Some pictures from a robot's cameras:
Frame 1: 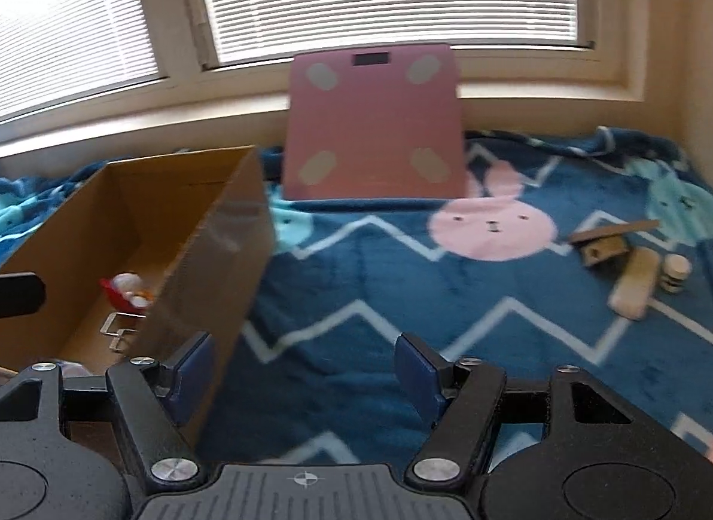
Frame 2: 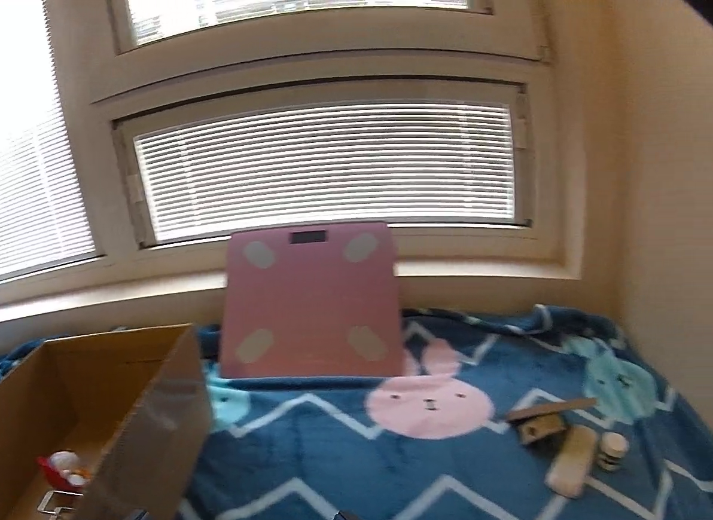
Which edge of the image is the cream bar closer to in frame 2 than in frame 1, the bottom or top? bottom
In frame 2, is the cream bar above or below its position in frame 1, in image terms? below
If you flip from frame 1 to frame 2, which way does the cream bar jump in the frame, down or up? down
